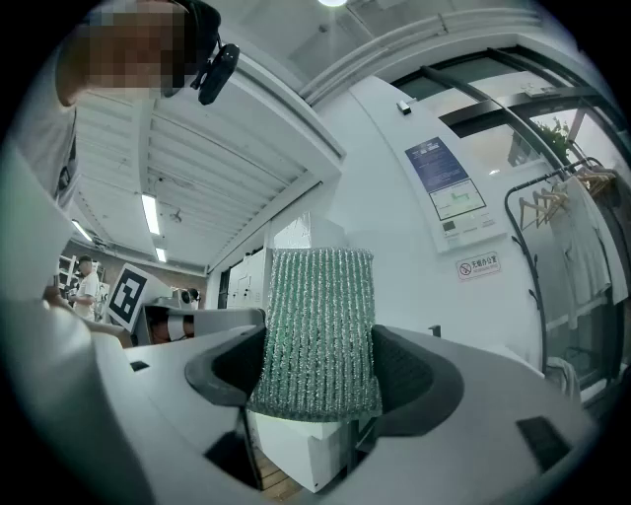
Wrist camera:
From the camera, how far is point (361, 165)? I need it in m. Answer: About 1.255 m from the camera.
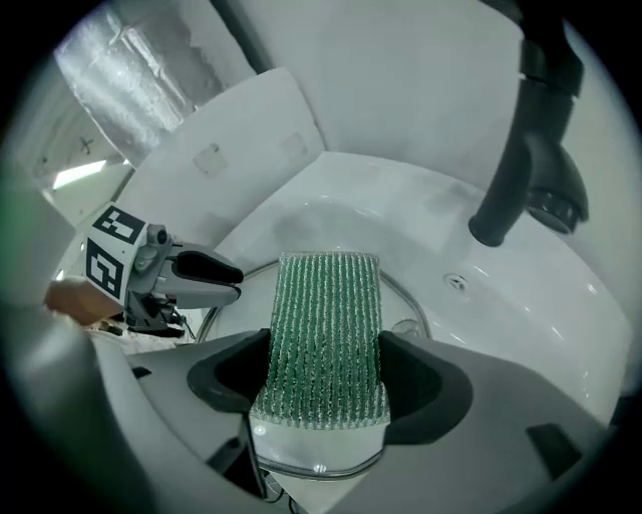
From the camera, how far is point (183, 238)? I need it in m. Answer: About 0.273 m from the camera.
